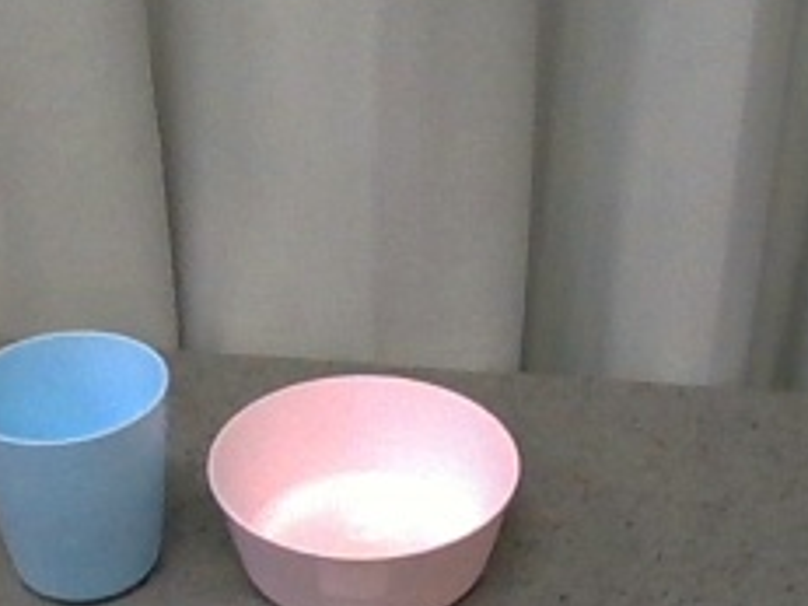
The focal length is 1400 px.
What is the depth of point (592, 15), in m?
0.620
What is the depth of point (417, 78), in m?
0.608
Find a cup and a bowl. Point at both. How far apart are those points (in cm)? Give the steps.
Cup: at (61, 411), depth ≈ 55.1 cm
Bowl: at (365, 485), depth ≈ 58.9 cm
Difference across the image ≈ 12.5 cm
Depth difference = 58.9 − 55.1 = 3.8 cm
Total distance = √(difference across the image² + depth difference²) = √(12.5² + 3.8²) = 13.1 cm
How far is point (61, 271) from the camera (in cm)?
68.8
